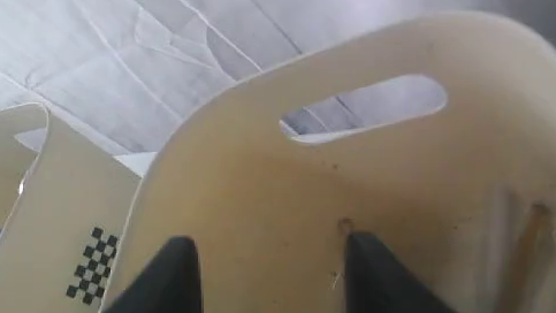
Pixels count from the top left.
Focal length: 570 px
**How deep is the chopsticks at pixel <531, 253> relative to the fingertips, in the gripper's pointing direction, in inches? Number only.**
5.9

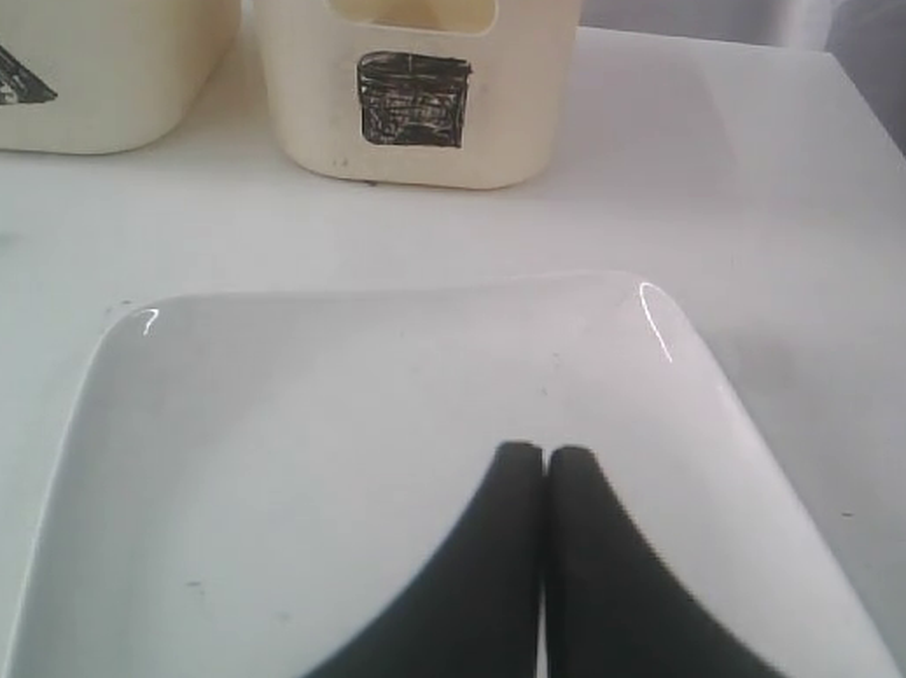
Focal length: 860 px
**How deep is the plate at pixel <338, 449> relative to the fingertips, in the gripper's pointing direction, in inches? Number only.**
7.6

